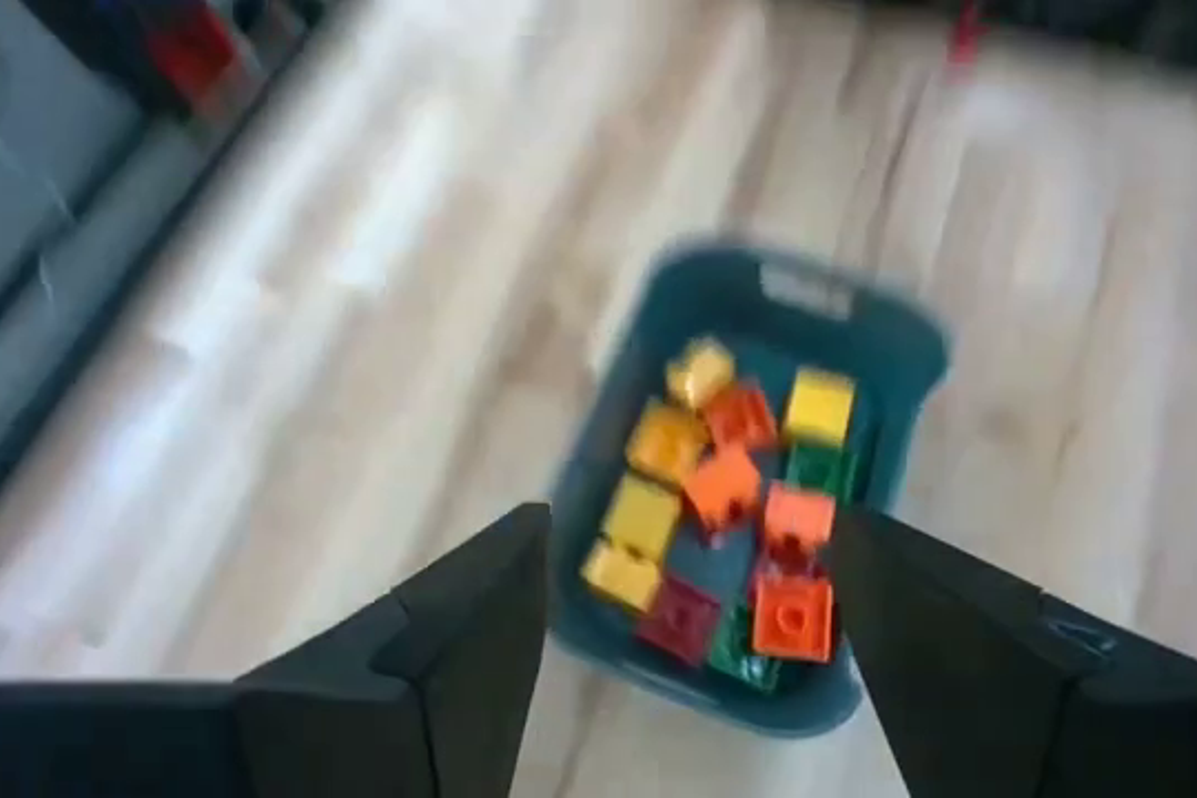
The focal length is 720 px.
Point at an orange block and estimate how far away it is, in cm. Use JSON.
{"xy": [788, 628], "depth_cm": 31.7}
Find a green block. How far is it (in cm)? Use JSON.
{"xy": [823, 468], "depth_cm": 36.0}
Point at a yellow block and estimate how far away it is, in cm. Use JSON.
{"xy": [823, 395], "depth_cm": 36.5}
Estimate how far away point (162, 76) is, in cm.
134.1
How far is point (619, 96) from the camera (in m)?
0.48
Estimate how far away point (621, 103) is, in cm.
48.2
